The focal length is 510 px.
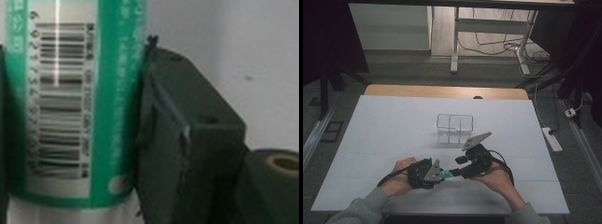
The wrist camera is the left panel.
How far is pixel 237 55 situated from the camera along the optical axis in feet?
0.454

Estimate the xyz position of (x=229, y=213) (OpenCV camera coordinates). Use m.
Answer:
(0.011, 0.015, 0.077)

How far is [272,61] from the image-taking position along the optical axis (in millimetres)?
137

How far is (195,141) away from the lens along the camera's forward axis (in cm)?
7.4

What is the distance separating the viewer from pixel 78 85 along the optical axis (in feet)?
0.254

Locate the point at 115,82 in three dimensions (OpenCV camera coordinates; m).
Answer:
(-0.005, -0.005, 0.080)

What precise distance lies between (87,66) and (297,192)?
3.4 cm

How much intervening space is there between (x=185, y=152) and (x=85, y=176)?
0.055 feet

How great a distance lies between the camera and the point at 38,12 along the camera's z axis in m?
0.076

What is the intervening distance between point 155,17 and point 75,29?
7.0cm

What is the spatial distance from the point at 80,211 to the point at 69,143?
0.037 feet

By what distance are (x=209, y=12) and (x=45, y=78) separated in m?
0.075

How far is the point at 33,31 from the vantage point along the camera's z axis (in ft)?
0.251

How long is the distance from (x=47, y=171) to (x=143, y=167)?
0.016 m

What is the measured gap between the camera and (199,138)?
0.074 metres

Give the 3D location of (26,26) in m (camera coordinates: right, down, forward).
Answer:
(-0.019, -0.013, 0.077)

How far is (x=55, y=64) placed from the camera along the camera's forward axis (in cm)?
7.7

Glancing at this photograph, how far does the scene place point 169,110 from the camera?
0.259ft
